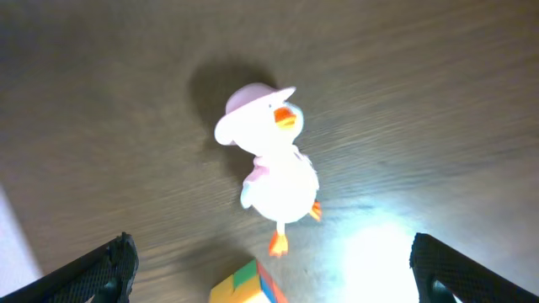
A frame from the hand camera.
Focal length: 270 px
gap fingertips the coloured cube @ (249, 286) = 14.2 cm
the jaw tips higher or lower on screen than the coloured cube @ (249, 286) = higher
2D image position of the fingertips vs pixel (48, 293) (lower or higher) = higher
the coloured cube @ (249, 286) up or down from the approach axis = down
